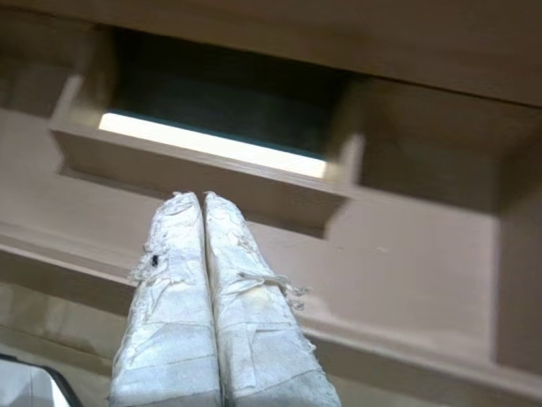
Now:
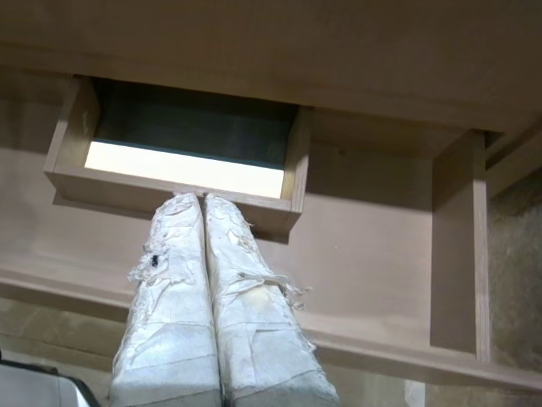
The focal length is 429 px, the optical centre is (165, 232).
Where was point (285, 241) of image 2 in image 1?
[323, 236]
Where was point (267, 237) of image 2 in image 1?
[305, 230]
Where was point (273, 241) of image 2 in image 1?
[311, 236]
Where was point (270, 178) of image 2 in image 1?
[308, 165]
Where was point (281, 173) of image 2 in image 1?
[320, 162]
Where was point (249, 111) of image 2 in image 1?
[286, 91]
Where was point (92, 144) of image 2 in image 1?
[106, 115]
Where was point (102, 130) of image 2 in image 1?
[119, 100]
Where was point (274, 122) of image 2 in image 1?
[314, 106]
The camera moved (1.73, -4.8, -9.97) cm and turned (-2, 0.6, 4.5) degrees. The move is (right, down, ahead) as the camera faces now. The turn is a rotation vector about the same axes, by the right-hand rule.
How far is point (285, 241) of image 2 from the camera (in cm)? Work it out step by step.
Match in image 1: (323, 236)
Lens distortion: small
Corrected for the turn = (323, 236) rotated by (2, -0.6, -4.5) degrees = (317, 209)
Disparity in x = 317 − 285 = 32 px
Pixels from centre = 317 − 165 = 152 px
Depth = (focal length × move right − pixels from centre × move ahead) ÷ disparity = (429 × 1.73 − 152 × (-9.97)) ÷ 32 = (742.17 − (-1515.44)) ÷ 32 = 2257.61 ÷ 32 = 70.6 cm
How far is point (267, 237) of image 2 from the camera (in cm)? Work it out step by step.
Match in image 1: (305, 230)
Lens distortion: small
Corrected for the turn = (305, 230) rotated by (2, -0.6, -4.5) degrees = (299, 204)
Disparity in y = 204 − 237 = -33 px
Pixels from centre = 204 − 232 = -28 px
Depth = (focal length × move down − pixels from centre × move ahead) ÷ disparity = (429 × (-4.8) − (-28) × (-9.97)) ÷ (-33) = (-2059.2 − 279.16) ÷ (-33) = -2338.36 ÷ (-33) = 70.9 cm
